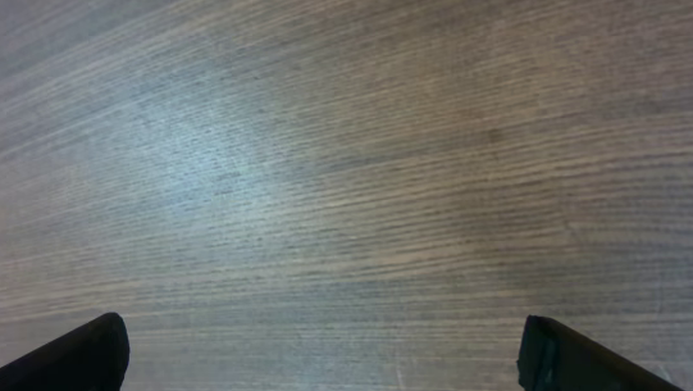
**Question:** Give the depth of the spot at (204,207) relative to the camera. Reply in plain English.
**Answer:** Roughly 21.3 centimeters.

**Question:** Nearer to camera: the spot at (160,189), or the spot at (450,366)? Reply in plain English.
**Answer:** The spot at (450,366) is the nearer one.

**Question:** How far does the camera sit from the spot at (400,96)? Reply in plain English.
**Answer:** Close to 17.7 centimeters.

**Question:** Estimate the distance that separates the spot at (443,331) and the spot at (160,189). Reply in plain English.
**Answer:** Approximately 16.0 centimeters.

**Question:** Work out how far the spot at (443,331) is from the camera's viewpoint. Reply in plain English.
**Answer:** Estimated at 18.3 centimeters.

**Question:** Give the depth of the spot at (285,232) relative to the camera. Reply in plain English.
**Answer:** About 20.1 centimeters from the camera.

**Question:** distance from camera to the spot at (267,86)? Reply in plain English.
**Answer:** The camera is 19.5 centimeters from the spot at (267,86).

